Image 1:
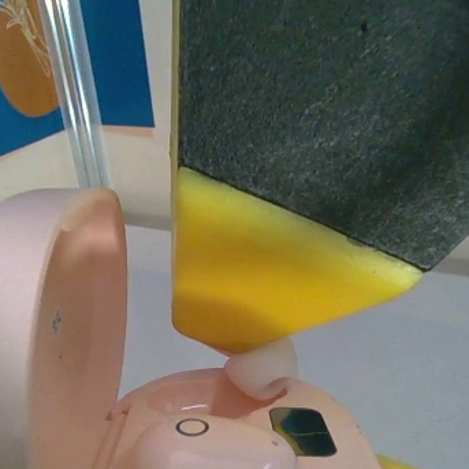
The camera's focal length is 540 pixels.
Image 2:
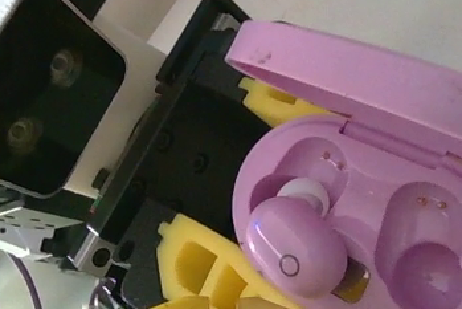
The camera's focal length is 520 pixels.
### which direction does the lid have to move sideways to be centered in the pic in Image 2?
left

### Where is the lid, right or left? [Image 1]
left

